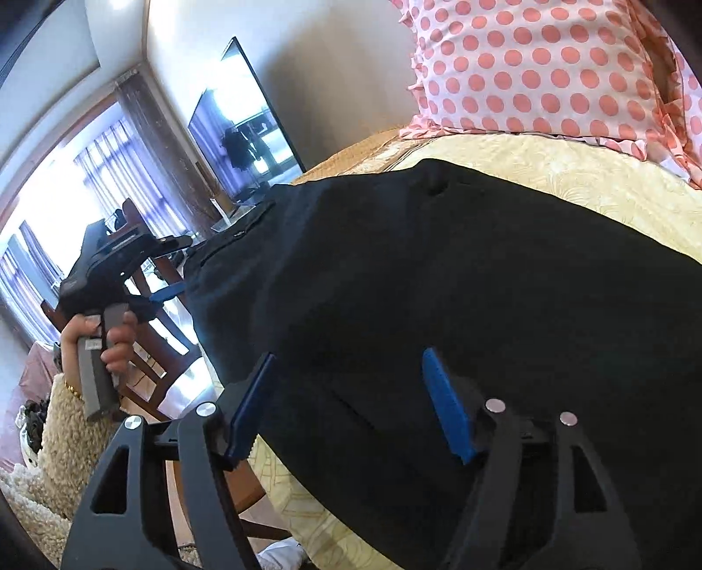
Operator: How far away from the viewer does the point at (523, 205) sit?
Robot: 176 mm
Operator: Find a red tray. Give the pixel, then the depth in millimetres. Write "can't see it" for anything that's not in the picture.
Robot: can't see it
